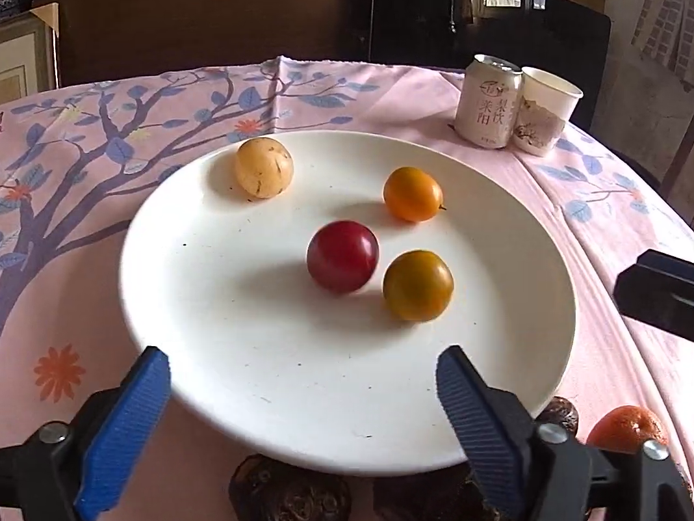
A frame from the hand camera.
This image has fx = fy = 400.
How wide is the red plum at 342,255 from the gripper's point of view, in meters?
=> I'd put it at 0.037m.
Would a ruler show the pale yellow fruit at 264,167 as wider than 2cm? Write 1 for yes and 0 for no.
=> 1
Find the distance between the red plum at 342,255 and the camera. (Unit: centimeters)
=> 20.1cm or so.
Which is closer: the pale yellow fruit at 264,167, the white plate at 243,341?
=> The nearer one is the white plate.
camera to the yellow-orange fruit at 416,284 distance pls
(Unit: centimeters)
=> Depth: 18.9cm.
